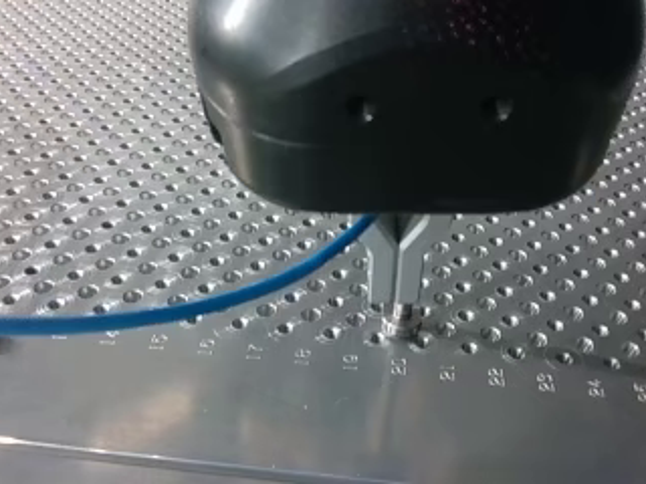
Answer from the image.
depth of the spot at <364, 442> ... 22 cm
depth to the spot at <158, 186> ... 35 cm
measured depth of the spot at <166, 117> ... 42 cm
